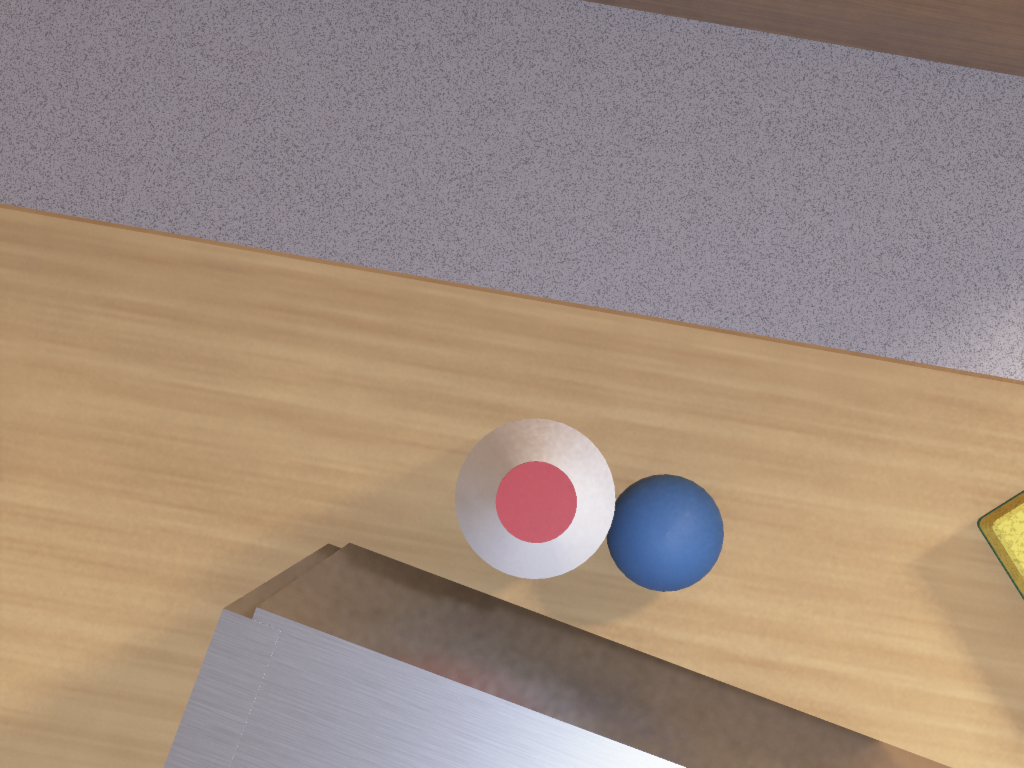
- how far away is the bottle near column 535, row 498 from the camera in this shot
- 91.6 cm
- Any idea how far the ball near column 665, row 533 is from the bottle near column 535, row 498?
- 12.7 cm
- Work out how far pixel column 541, row 554 is from the camera's viewpoint.
- 94.7 cm
- Pixel column 660, row 517 is how far from the camera?
- 103.0 cm
- I want to know how far the ball near column 665, row 533 is from the camera.
- 102.9 cm
- What's the camera depth reading for pixel column 541, row 452?
- 94.3 cm
- what is distance of pixel column 368, row 522 to the camera
- 107.8 cm
